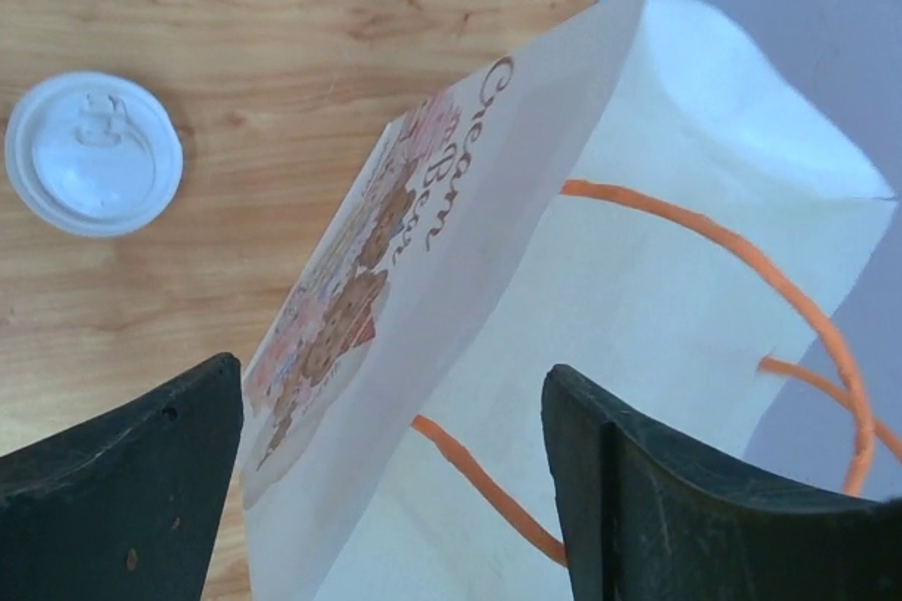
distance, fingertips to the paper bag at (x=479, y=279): 4.6 cm
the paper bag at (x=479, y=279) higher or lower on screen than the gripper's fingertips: higher
